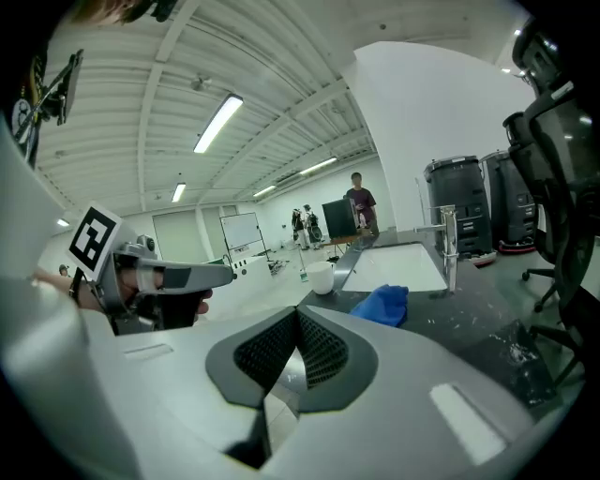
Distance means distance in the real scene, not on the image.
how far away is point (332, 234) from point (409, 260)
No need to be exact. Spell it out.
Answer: One hundred thirty-four centimetres
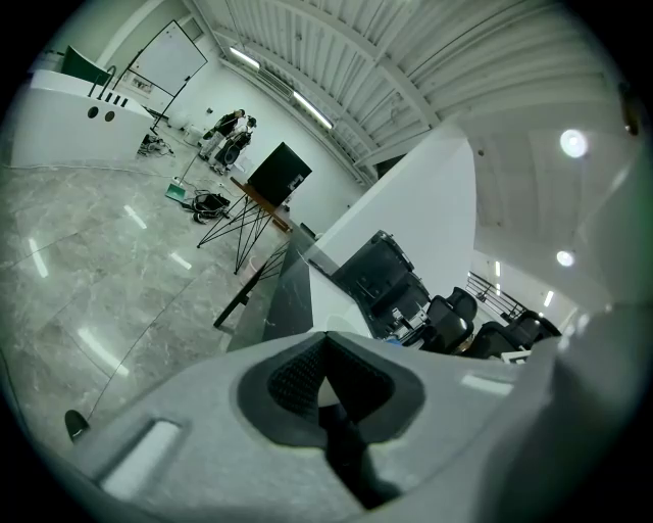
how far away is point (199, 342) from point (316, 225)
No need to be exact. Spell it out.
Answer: Four hundred twenty-eight centimetres
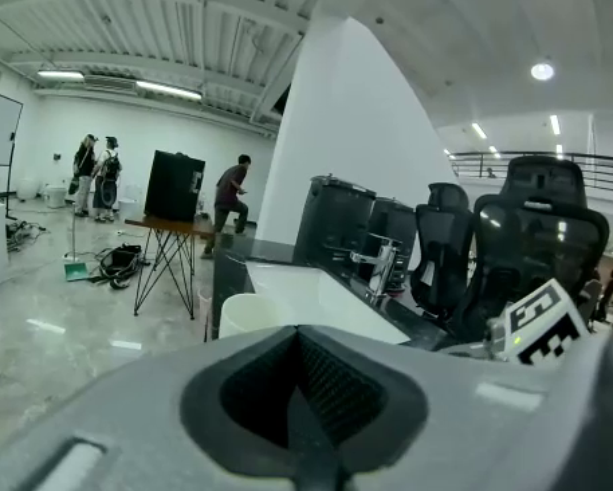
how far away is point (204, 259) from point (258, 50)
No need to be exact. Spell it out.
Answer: Two hundred ninety centimetres
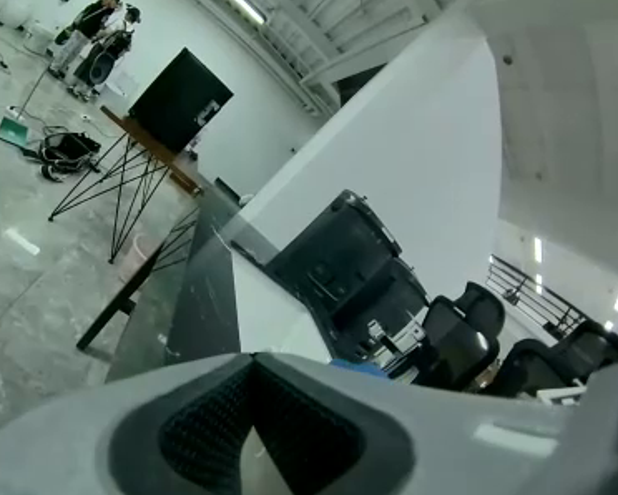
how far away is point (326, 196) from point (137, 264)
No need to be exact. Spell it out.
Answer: One hundred eleven centimetres
